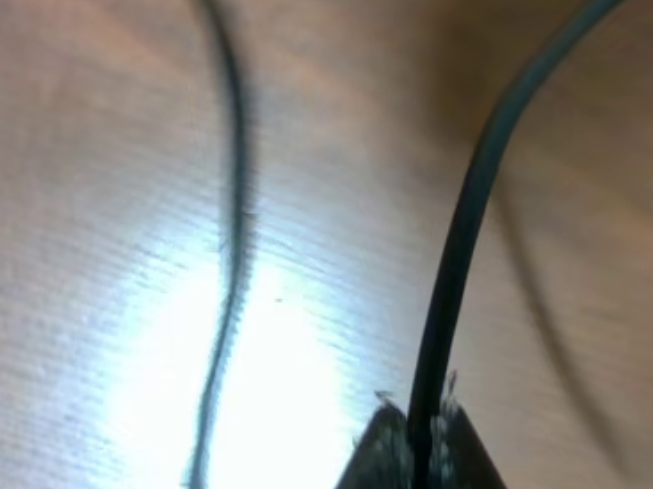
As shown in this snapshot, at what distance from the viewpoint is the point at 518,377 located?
16.9cm

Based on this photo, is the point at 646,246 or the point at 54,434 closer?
the point at 646,246

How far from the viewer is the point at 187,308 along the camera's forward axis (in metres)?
0.17

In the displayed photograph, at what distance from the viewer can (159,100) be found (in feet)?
0.53

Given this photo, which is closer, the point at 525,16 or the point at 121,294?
the point at 525,16

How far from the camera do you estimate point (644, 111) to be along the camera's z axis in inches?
5.82

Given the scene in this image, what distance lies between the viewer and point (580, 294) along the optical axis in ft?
0.53

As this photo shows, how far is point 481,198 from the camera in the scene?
0.523 feet

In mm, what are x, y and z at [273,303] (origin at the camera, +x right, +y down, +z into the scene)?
(-15, 17, 171)

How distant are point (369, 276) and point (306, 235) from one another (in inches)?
0.83

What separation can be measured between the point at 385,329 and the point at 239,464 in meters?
0.06

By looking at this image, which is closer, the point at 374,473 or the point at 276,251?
the point at 374,473

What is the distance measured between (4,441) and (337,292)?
0.371 ft

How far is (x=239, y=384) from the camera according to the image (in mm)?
178

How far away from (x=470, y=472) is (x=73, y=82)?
0.14 meters

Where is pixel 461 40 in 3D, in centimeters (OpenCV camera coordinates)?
(3.6, -5.4, 14.9)

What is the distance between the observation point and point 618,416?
169mm

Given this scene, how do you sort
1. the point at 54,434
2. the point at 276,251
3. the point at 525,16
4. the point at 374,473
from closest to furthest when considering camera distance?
the point at 374,473 → the point at 525,16 → the point at 276,251 → the point at 54,434

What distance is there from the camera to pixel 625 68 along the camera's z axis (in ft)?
0.48

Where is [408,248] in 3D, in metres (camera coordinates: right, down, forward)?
(0.024, 0.001, 0.163)

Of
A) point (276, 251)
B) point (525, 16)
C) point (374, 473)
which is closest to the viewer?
point (374, 473)

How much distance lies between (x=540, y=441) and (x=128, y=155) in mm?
148

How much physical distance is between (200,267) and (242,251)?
0.043 feet
